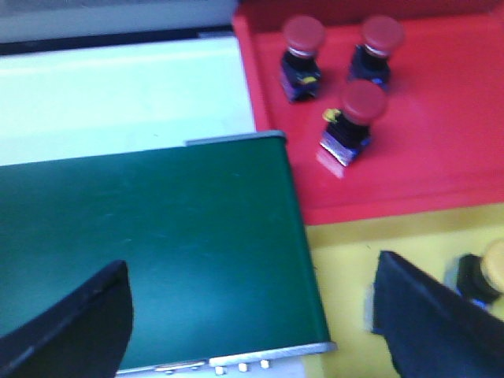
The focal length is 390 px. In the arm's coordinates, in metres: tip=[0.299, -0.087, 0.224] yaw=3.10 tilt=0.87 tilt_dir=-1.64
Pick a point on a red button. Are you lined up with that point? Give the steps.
Red button: pixel (365, 100)
Spot straight below the gripper: (254, 343)
Offset right in the image ~ 0.092 m
Offset up in the image ~ 0.177 m
Image right, in the arm's axes = (cos(yaw), sin(yaw)) = (cos(3.10), sin(3.10)) = (-0.999, 0.042)
Image up, in the arm's axes = (-sin(yaw), cos(yaw)) = (-0.042, -0.999)
Move = offset right * image right + offset up * image up = 0.092 * (-0.999, 0.042) + 0.177 * (-0.042, -0.999) = (-0.099, -0.173) m
Target = tip + move = (0.299, -0.087) + (-0.099, -0.173) = (0.200, -0.260) m
Distance to move = sqrt((-0.099)**2 + (-0.173)**2) = 0.199 m
Lined up (within 0.02 m)? 0.199 >= 0.02, so no
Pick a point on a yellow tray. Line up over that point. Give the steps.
Yellow tray: pixel (433, 238)
Spot straight below the gripper: (254, 343)
Offset right in the image ~ 0.159 m
Offset up in the image ~ 0.091 m
Image right, in the arm's axes = (cos(yaw), sin(yaw)) = (cos(3.10), sin(3.10)) = (-0.999, 0.042)
Image up, in the arm's axes = (-sin(yaw), cos(yaw)) = (-0.042, -0.999)
Move = offset right * image right + offset up * image up = 0.159 * (-0.999, 0.042) + 0.091 * (-0.042, -0.999) = (-0.163, -0.084) m
Target = tip + move = (0.299, -0.087) + (-0.163, -0.084) = (0.136, -0.171) m
Distance to move = sqrt((-0.163)**2 + (-0.084)**2) = 0.183 m
Lined up already (within 0.02 m)? 0.183 >= 0.02, so no
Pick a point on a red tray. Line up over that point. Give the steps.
Red tray: pixel (435, 153)
Spot straight below the gripper: (254, 343)
Offset right in the image ~ 0.180 m
Offset up in the image ~ 0.175 m
Image right, in the arm's axes = (cos(yaw), sin(yaw)) = (cos(3.10), sin(3.10)) = (-0.999, 0.042)
Image up, in the arm's axes = (-sin(yaw), cos(yaw)) = (-0.042, -0.999)
Move = offset right * image right + offset up * image up = 0.180 * (-0.999, 0.042) + 0.175 * (-0.042, -0.999) = (-0.187, -0.167) m
Target = tip + move = (0.299, -0.087) + (-0.187, -0.167) = (0.112, -0.254) m
Distance to move = sqrt((-0.187)**2 + (-0.167)**2) = 0.251 m
Lined up already (within 0.02 m)? 0.251 >= 0.02, so no
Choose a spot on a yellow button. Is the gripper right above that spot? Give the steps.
Yellow button: pixel (492, 261)
Spot straight below the gripper: (254, 343)
Offset right in the image ~ 0.160 m
Offset up in the image ~ 0.049 m
Image right, in the arm's axes = (cos(yaw), sin(yaw)) = (cos(3.10), sin(3.10)) = (-0.999, 0.042)
Image up, in the arm's axes = (-sin(yaw), cos(yaw)) = (-0.042, -0.999)
Move = offset right * image right + offset up * image up = 0.160 * (-0.999, 0.042) + 0.049 * (-0.042, -0.999) = (-0.162, -0.042) m
Target = tip + move = (0.299, -0.087) + (-0.162, -0.042) = (0.137, -0.129) m
Distance to move = sqrt((-0.162)**2 + (-0.042)**2) = 0.167 m
Lined up (within 0.02 m)? 0.167 >= 0.02, so no
